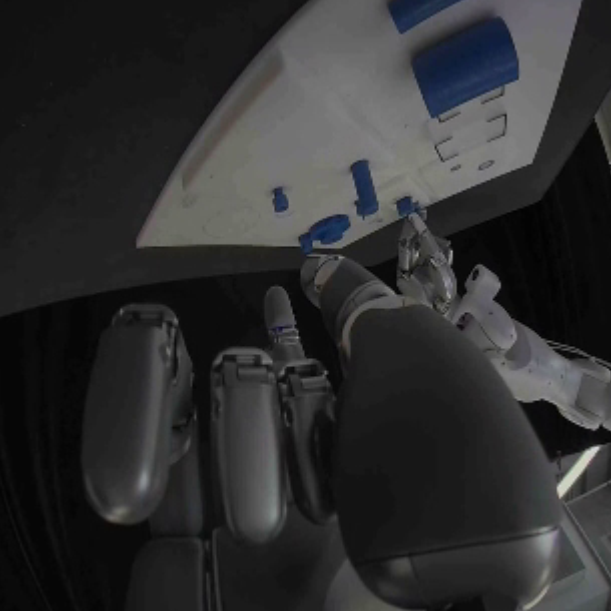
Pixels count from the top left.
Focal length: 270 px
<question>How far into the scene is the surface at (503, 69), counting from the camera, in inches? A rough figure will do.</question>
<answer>4 in</answer>
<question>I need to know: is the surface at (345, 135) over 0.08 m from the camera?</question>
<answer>yep</answer>
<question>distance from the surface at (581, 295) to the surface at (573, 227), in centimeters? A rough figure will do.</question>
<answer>30 cm</answer>
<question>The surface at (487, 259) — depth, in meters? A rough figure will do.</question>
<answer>1.10 m</answer>
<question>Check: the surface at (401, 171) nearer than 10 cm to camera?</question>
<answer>nope</answer>
